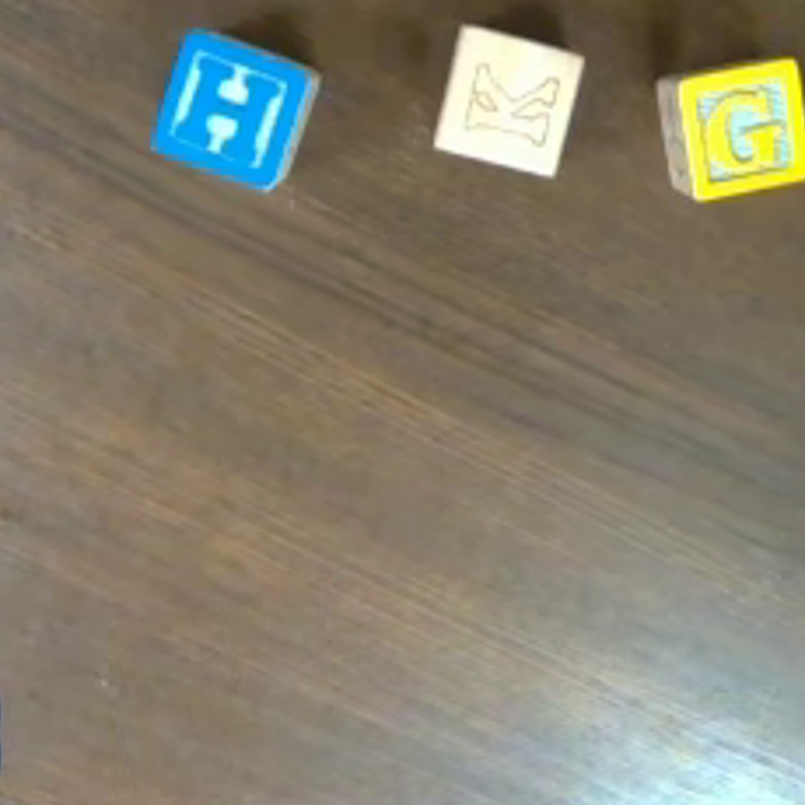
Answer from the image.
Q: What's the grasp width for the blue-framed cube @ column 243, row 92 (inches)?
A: 1.3 inches, roughly.
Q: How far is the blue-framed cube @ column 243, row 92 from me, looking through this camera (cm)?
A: I'd say 26.8 centimeters.
